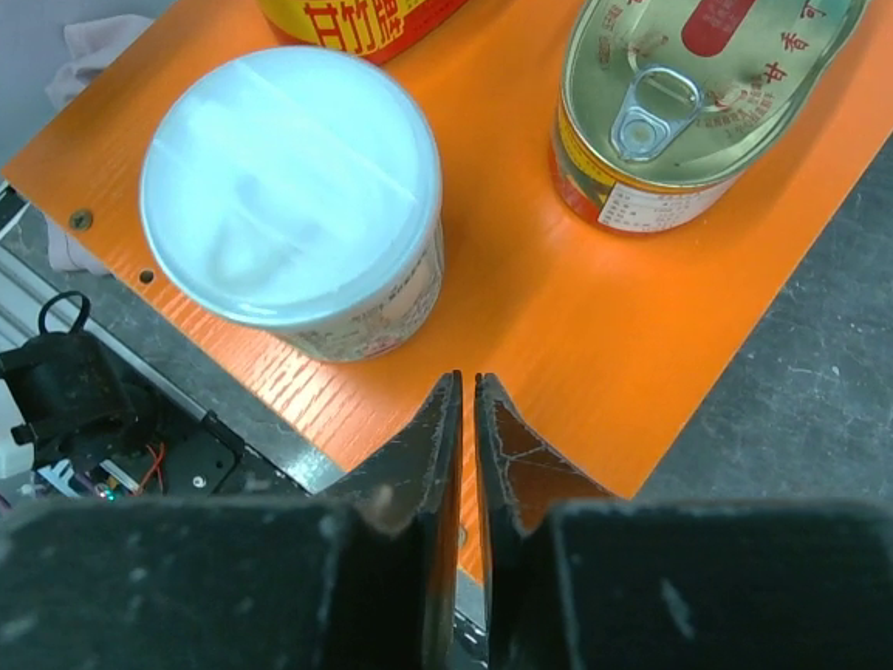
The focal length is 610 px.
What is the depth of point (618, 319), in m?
0.197
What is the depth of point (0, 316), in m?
0.550
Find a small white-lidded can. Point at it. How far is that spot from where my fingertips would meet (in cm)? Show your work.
Where the fingertips would meet: pixel (467, 393), depth ≈ 14.9 cm
Small white-lidded can: pixel (291, 175), depth ≈ 13.4 cm
Forward = object depth - fingertip depth = 13.4 - 14.9 = -1.5 cm
Right of the fingertips ≈ -3.9 cm
Down from the fingertips ≈ -5.0 cm
Straight-line distance = sqrt(forward^2 + right^2 + down^2) = sqrt((-1.5)^2 + (-3.9)^2 + (-5.0)^2) = 6.5 cm
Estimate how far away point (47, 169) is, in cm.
20.9
